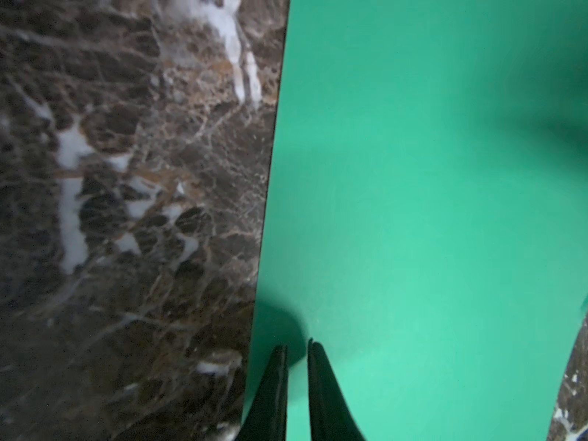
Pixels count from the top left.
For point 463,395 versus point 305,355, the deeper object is point 463,395.
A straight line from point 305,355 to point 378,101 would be 0.097 meters long.
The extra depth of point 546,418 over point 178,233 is 0.080 meters.
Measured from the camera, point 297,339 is 0.098 meters away.
